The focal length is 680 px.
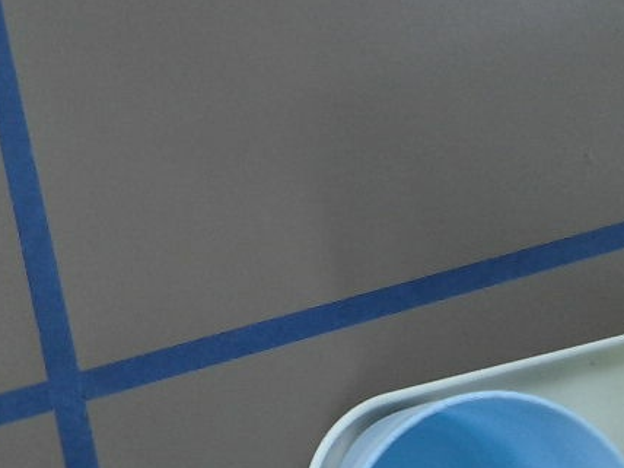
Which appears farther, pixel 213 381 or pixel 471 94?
pixel 471 94

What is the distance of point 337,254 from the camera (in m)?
0.24

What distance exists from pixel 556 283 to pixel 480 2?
116mm

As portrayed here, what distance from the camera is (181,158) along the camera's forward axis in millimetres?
247

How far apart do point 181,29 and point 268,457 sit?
0.515 ft

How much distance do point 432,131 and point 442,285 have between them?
0.06 meters

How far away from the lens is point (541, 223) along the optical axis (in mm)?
253

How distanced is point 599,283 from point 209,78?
165 millimetres

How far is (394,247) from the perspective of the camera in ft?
0.81

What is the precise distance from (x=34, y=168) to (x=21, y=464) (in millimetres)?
98

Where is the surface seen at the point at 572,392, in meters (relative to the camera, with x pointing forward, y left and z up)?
(0.240, -0.094, -0.057)

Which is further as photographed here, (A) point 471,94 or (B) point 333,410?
(A) point 471,94

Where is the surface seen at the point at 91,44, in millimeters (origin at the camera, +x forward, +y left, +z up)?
(252, 80, 69)

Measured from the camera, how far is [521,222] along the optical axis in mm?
252

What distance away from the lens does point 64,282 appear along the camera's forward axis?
0.774 ft

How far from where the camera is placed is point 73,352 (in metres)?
0.23

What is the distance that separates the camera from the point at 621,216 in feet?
0.84

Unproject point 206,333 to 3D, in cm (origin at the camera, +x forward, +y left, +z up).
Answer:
(23.6, 3.6, -3.4)

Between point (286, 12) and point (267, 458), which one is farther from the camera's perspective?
point (286, 12)

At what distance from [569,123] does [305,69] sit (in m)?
0.11

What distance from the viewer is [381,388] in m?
0.24
